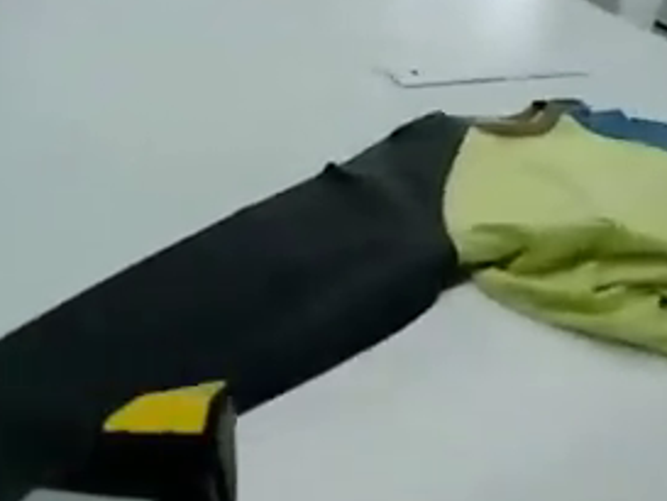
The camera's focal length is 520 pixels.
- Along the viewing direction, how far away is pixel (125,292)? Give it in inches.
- roughly 11 inches
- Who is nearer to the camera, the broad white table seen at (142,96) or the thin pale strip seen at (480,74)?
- the broad white table
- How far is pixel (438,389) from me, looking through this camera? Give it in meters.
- roughly 0.24 meters
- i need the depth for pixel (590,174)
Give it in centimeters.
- roughly 39 centimeters
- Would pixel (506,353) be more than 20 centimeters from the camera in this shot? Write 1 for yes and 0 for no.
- 1
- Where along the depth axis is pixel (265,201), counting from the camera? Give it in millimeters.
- roughly 342 millimeters
